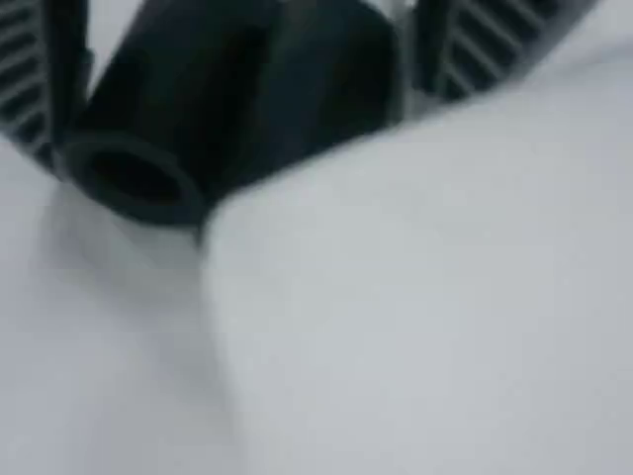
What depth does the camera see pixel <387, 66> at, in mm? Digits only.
97
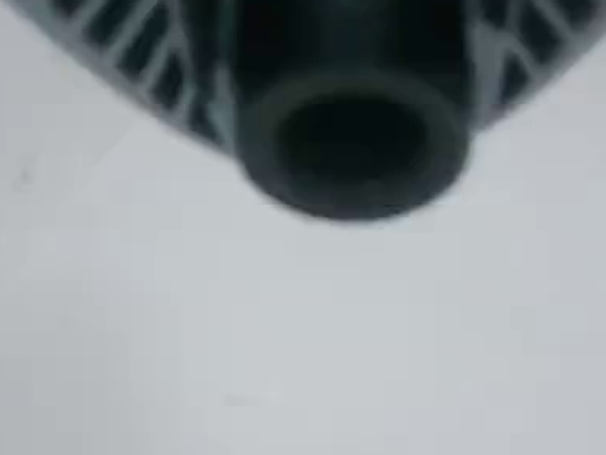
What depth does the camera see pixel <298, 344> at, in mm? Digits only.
198
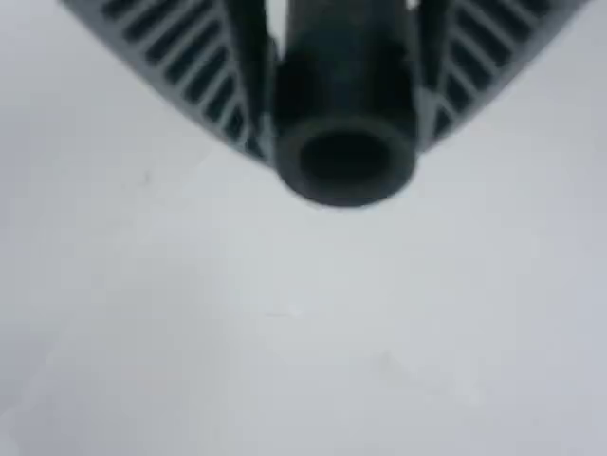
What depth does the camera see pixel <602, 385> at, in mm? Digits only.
216
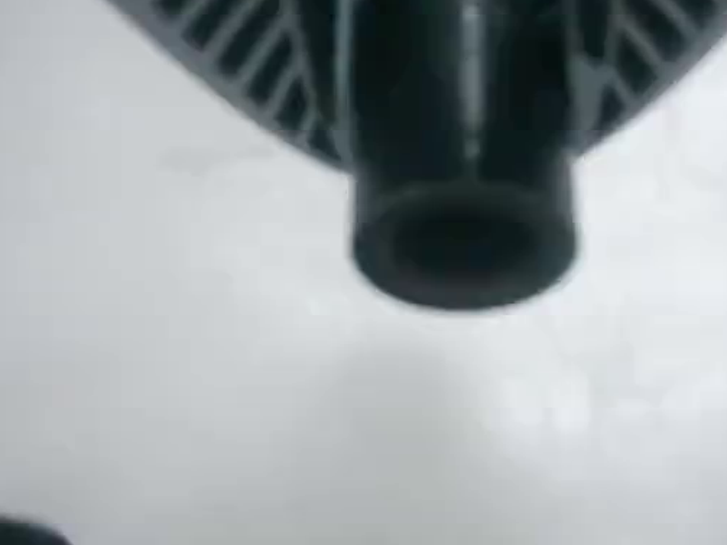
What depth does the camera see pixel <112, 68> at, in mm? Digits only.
152
